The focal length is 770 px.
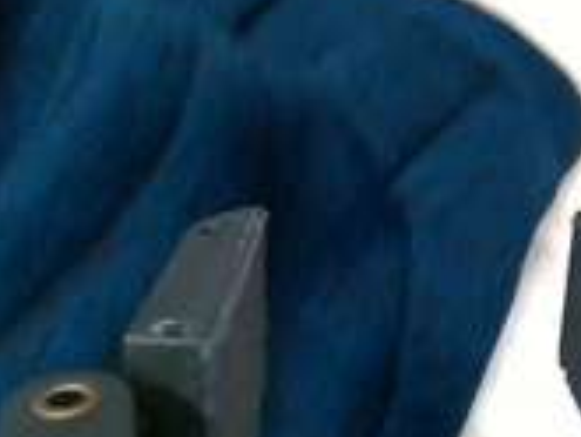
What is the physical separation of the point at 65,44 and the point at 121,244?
56 millimetres

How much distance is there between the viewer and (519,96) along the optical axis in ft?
0.547

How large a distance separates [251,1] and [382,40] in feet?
0.106

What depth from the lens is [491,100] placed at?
16.7 cm

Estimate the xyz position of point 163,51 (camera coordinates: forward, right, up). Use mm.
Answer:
(132, -21, 29)

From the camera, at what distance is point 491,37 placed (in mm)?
172

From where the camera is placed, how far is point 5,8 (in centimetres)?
16.4

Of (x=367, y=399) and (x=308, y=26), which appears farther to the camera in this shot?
(x=308, y=26)

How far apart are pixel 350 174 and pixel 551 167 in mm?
46

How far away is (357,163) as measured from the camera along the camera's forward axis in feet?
0.507

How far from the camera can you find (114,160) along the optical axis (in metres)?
0.134

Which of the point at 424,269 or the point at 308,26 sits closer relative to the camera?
the point at 424,269

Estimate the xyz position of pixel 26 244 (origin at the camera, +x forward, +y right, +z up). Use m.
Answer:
(0.139, -0.046, -0.005)

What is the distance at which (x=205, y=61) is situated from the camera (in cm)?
13.5

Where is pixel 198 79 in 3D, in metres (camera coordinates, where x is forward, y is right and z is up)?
(0.134, -0.016, 0.024)

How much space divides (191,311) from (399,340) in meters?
0.083

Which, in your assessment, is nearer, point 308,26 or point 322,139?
point 322,139

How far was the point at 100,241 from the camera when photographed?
0.132m

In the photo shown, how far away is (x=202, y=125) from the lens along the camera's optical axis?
0.133 metres

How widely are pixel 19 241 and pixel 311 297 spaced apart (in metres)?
0.054
